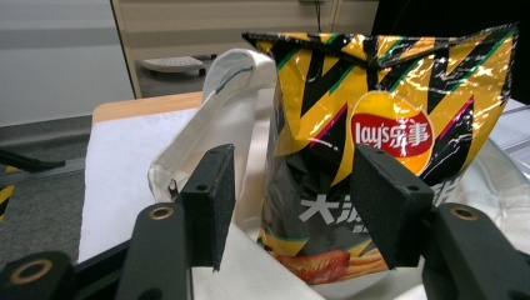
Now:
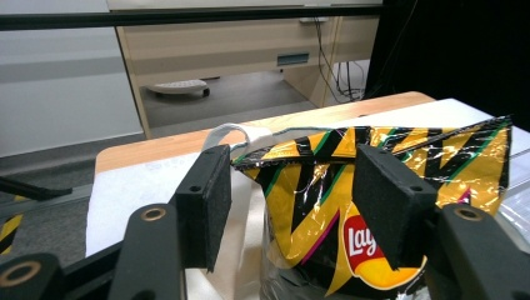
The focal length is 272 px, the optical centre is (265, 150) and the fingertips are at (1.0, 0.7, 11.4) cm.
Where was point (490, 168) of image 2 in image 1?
[494, 75]
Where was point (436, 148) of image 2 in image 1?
[441, 57]
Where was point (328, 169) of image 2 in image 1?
[337, 64]
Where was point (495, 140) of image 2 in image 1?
[500, 49]
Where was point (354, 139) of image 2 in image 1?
[361, 45]
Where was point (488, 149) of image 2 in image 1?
[492, 57]
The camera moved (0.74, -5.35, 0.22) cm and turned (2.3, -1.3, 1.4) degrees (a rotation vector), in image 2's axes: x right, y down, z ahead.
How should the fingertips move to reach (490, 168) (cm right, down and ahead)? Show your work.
Same point in image 1: (494, 75)
Lens distortion: small
With the camera's turn undone = (494, 75) rotated by (-2.3, 1.3, -1.4) degrees = (500, 80)
Disparity in y = 80 - 168 = -88 px
Pixels from centre = 80 - 150 = -70 px
Depth = (focal length * move down - pixels from centre * move ahead) / disparity = (272 * (-5.35) - (-70) * 0.22) / (-88) = (-1455.2 - (-15.4)) / (-88) = -1439.8 / (-88) = 16.4 cm
Right of the camera = (x - centre x) * depth / focal length = (490 - 265) * 16.4 / 272 = 13.6 cm
Down from the camera = (y - centre y) * depth / focal length = (168 - 150) * 16.4 / 272 = 1.1 cm
Offset = (right, down, depth) - fingertips = (13.6, 1.1, 16.4) - (1.0, 0.7, 11.4) = (12.6, 0.4, 5.0) cm
Between the fingers? no
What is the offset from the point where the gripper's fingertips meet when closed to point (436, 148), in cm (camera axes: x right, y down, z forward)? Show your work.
Same point in image 1: (441, 57)
Lens distortion: small
With the camera's turn undone = (441, 57) rotated by (-2.3, 1.3, -1.4) degrees = (445, 63)
Disparity in y = 63 - 148 = -85 px
Pixels from centre = 63 - 150 = -87 px
Depth = (focal length * move down - pixels from centre * move ahead) / disparity = (272 * (-5.35) - (-87) * 0.22) / (-85) = (-1455.2 - (-19.14)) / (-85) = -1436.06 / (-85) = 16.9 cm
Right of the camera = (x - centre x) * depth / focal length = (436 - 265) * 16.9 / 272 = 10.6 cm
Down from the camera = (y - centre y) * depth / focal length = (148 - 150) * 16.9 / 272 = -0.1 cm
Offset = (right, down, depth) - fingertips = (10.6, -0.1, 16.9) - (1.0, 0.7, 11.4) = (9.6, -0.8, 5.5) cm
Between the fingers? no
